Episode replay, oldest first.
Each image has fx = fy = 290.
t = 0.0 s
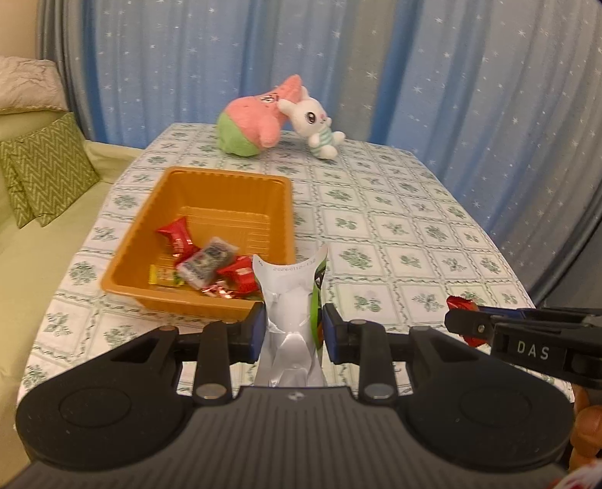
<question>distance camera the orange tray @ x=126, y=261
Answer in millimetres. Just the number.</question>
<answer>292</answer>
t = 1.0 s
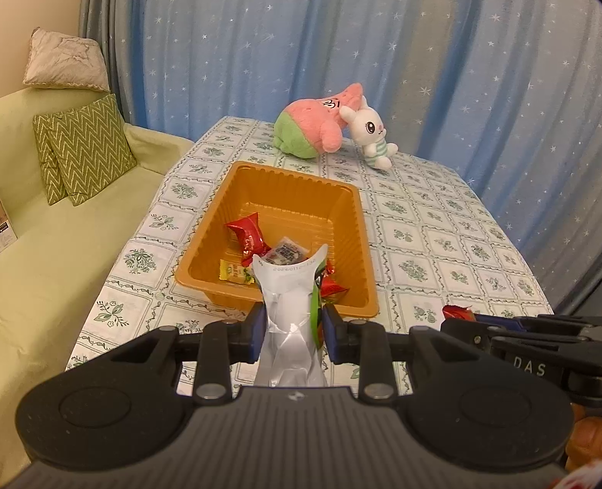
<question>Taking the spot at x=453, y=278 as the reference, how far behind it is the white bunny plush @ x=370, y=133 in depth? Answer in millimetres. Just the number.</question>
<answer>184</answer>
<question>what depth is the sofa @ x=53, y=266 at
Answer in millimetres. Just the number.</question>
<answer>646</answer>
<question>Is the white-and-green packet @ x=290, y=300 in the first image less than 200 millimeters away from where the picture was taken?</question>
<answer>yes</answer>
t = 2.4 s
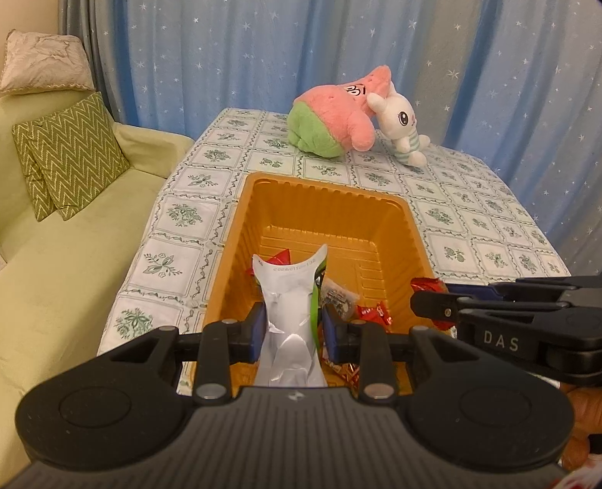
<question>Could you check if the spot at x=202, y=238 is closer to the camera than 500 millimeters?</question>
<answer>yes</answer>
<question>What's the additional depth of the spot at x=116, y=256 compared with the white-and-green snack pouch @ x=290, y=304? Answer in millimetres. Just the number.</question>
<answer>565</answer>
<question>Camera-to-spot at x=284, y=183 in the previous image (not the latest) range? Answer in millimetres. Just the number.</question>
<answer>473</answer>
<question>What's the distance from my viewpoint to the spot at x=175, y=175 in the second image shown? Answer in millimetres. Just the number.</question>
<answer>503</answer>
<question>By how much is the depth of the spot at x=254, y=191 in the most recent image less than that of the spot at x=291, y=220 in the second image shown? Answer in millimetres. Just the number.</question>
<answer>135</answer>
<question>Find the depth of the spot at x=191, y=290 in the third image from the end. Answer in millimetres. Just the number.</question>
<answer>345</answer>
